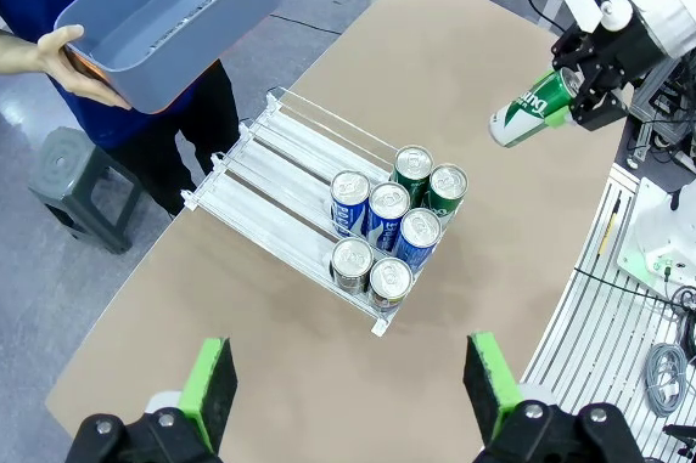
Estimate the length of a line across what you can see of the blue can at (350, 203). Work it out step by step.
True size ≈ 4.3 cm
Opposite edges: (332, 203), (366, 203)
Size in the image = 366 - 332 = 34 px
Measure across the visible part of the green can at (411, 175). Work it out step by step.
True size ≈ 4.6 cm
Opposite edges: (393, 171), (427, 180)
Size in the image = √((427 - 393)² + (180 - 171)²) = 35 px
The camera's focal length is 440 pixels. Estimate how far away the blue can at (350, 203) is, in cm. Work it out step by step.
Distance from the camera = focal length · true size / size in the image = 440 · 4.3 / 34 = 55.6 cm
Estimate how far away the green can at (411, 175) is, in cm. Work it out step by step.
Distance from the camera = focal length · true size / size in the image = 440 · 4.6 / 35 = 57.8 cm
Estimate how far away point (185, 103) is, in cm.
86.4
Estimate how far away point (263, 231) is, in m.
0.67
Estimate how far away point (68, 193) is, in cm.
121.8
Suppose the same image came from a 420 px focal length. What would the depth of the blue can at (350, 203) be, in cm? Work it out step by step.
Distance from the camera = focal length · true size / size in the image = 420 · 4.3 / 34 = 53.1 cm
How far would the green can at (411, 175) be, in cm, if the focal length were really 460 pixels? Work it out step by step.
Distance from the camera = focal length · true size / size in the image = 460 · 4.6 / 35 = 60.5 cm
